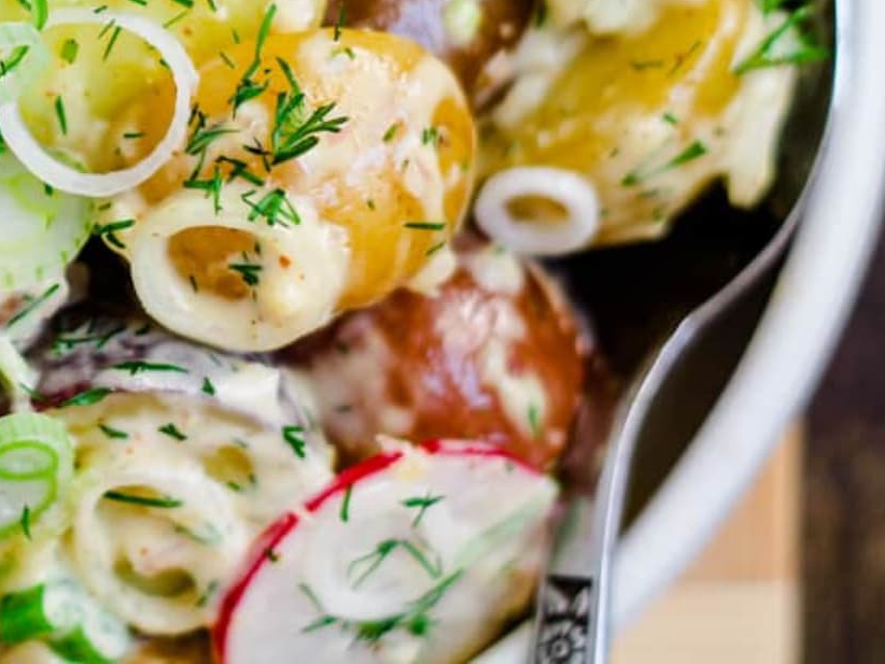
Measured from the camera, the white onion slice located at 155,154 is 24.7 cm away.
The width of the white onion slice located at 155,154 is 1.8 cm.
